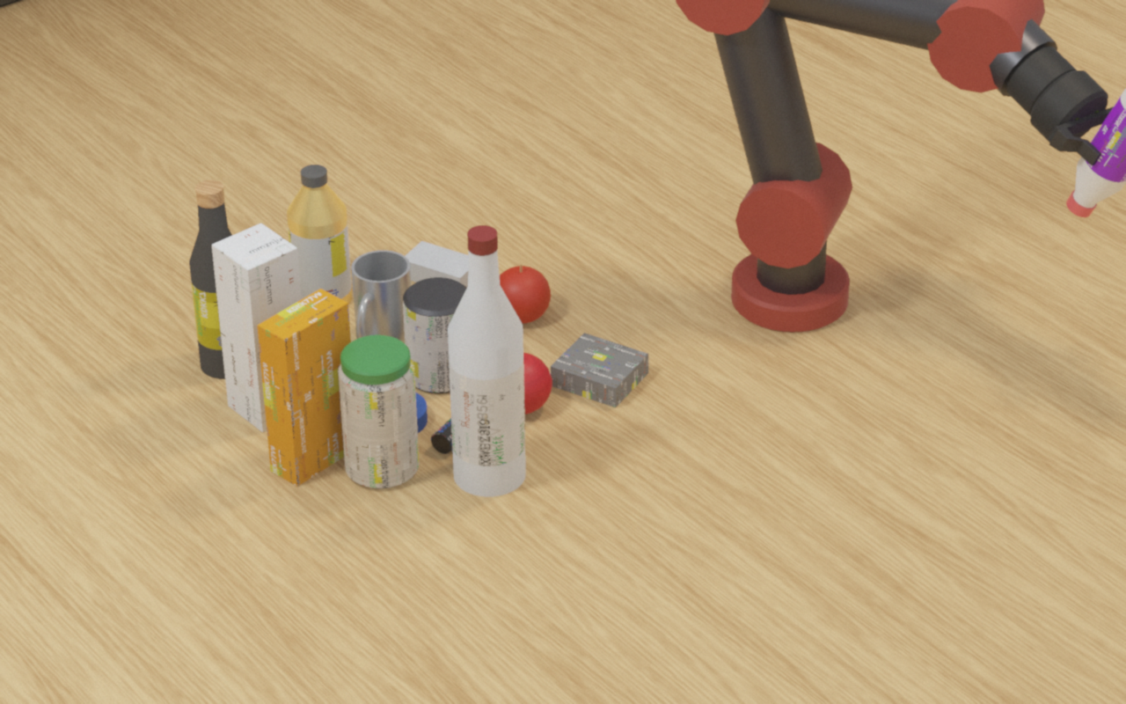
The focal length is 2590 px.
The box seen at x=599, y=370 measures 0.3 feet across.
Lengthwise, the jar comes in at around 0.5 feet.
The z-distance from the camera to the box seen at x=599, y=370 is 9.3 feet.
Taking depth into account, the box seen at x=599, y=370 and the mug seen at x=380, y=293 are 0.8 feet apart.
